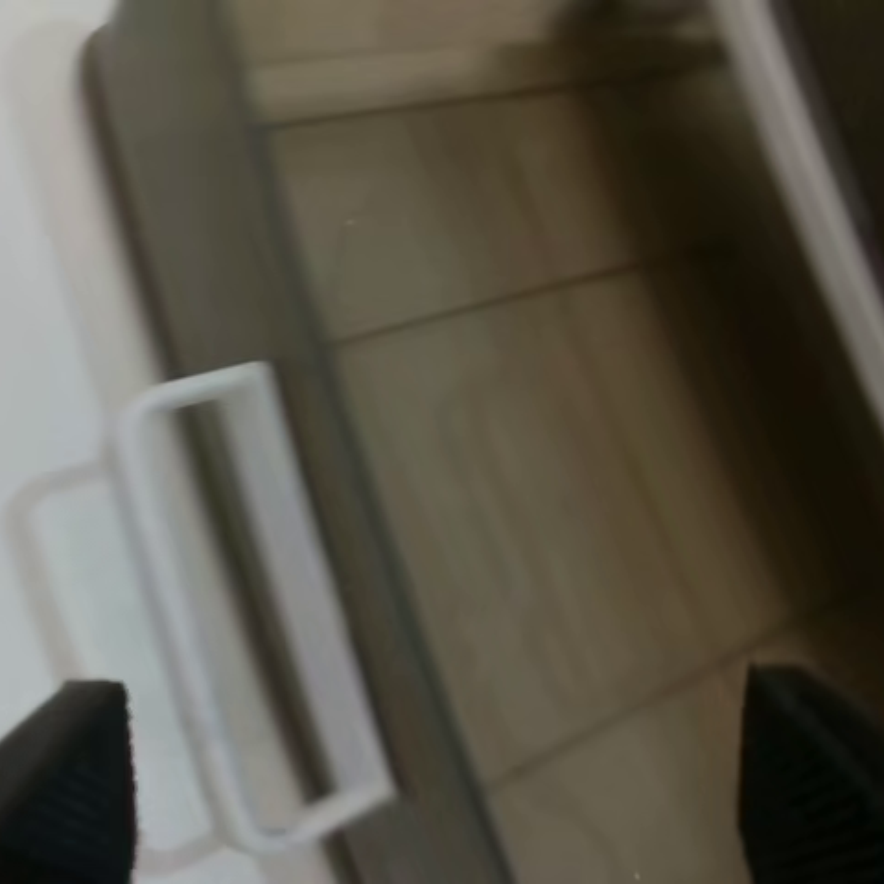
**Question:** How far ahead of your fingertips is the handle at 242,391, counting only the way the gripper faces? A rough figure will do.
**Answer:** approx. 13 cm

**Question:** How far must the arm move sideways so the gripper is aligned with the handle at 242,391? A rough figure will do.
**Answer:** left 3 cm

